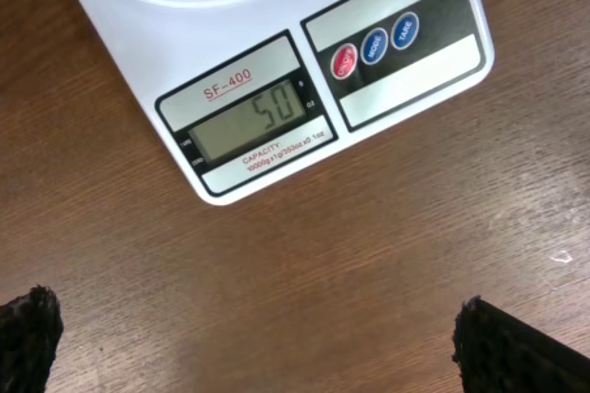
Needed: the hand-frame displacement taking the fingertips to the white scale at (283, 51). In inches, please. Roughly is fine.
right by 0 in, then up by 1 in, then forward by 5 in
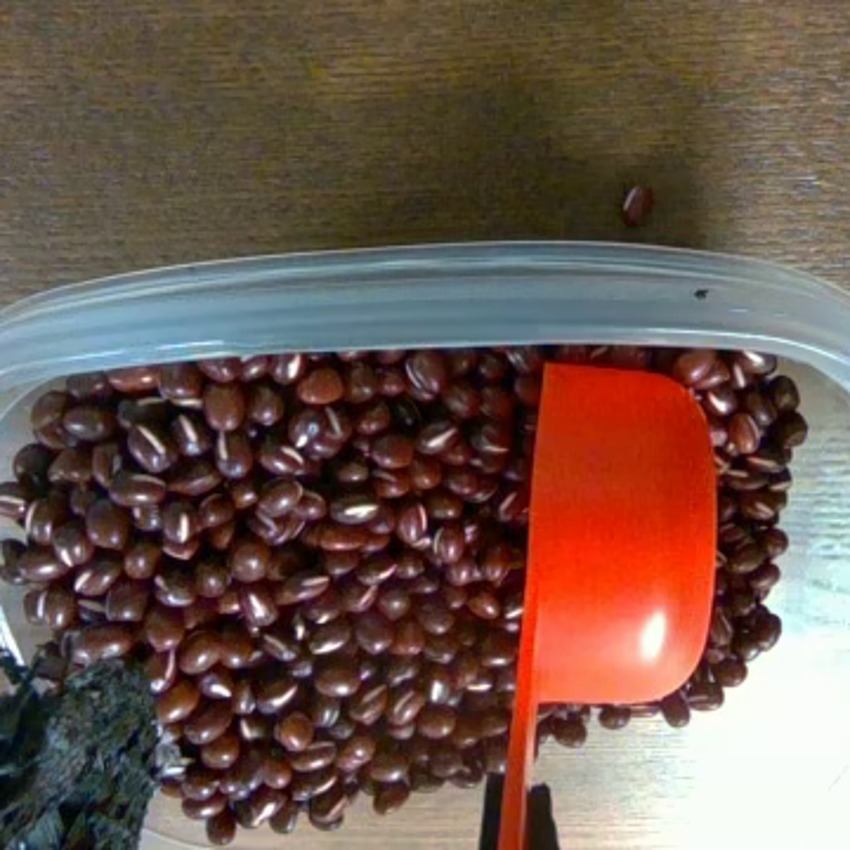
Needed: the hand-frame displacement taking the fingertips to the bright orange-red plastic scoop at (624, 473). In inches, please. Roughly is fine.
right by 1 in, then up by 1 in, then forward by 1 in
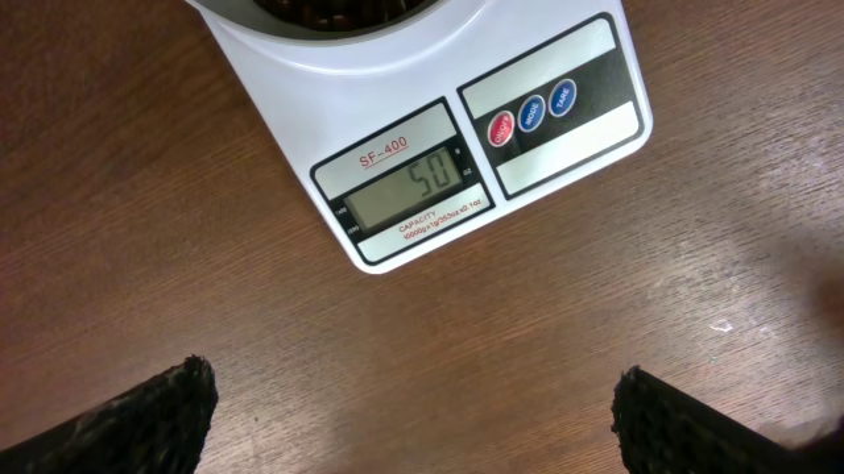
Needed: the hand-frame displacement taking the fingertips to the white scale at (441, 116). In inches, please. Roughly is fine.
right by 0 in, then up by 2 in, then forward by 5 in
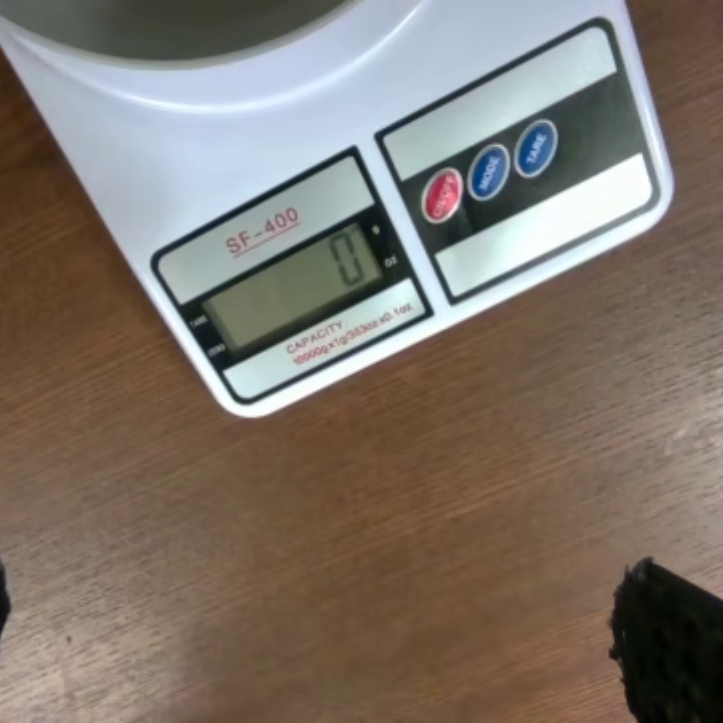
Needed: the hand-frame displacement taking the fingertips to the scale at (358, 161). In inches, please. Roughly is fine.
right by 0 in, then up by 2 in, then forward by 5 in
